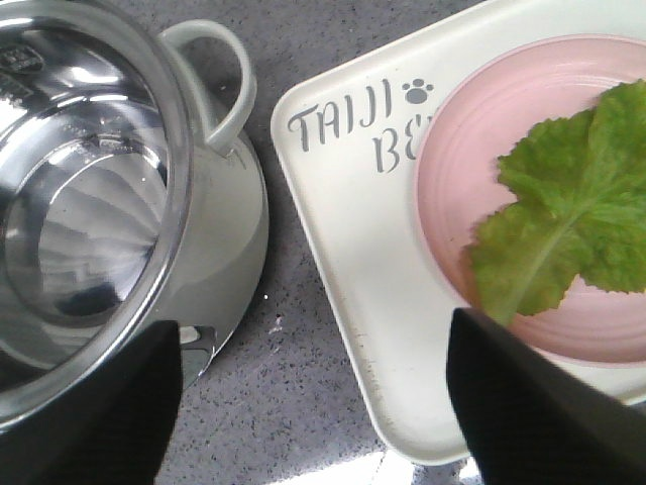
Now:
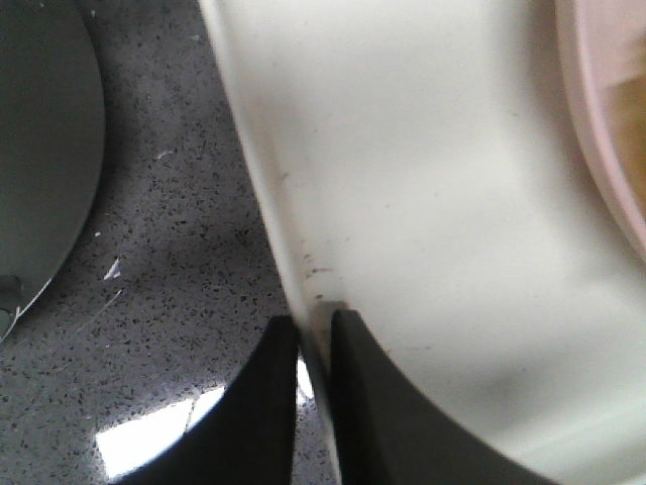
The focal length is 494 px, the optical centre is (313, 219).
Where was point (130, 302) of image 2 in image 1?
[288, 350]
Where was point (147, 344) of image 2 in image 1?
[301, 384]
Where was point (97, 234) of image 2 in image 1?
[265, 297]
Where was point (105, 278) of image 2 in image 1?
[270, 331]
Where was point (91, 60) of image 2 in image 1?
[261, 172]
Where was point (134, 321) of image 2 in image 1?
[291, 365]
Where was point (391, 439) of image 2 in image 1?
on the gripper
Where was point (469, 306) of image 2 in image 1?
hidden
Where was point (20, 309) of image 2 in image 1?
[214, 350]
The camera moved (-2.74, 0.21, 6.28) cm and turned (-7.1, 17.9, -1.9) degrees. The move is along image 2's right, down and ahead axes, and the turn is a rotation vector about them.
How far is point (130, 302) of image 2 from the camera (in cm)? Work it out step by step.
Same point in image 1: (288, 350)
Lens distortion: small
Corrected for the turn = (288, 350) rotated by (7.1, -17.9, 1.9) degrees = (124, 289)
Disparity in y = 289 − 302 = -13 px
Pixels from centre = 289 − 219 = 70 px
Depth = (focal length × move down − pixels from centre × move ahead) / disparity = (494 × 0.21 − 70 × 6.28) / (-13) = (103.74 − 439.6) / (-13) = -335.86 / (-13) = 25.8 cm
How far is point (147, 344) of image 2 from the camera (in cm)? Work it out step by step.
Same point in image 1: (301, 384)
Lens distortion: small
Corrected for the turn = (301, 384) rotated by (7.1, -17.9, 1.9) degrees = (138, 322)
Disparity in y = 322 − 344 = -22 px
Pixels from centre = 322 − 219 = 103 px
Depth = (focal length × move down − pixels from centre × move ahead) / disparity = (494 × 0.21 − 103 × 6.28) / (-22) = (103.74 − 646.84) / (-22) = -543.1 / (-22) = 24.7 cm
